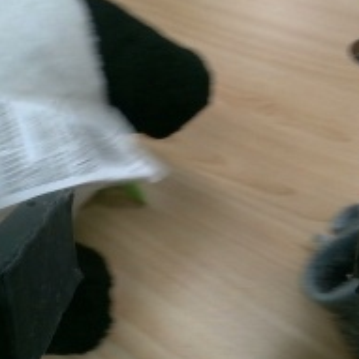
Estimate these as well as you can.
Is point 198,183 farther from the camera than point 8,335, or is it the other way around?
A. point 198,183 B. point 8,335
A

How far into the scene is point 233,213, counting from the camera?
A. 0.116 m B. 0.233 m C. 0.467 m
B

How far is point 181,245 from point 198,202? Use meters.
0.031 m.

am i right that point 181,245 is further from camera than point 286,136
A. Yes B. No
B

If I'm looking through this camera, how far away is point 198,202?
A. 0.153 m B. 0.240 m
B

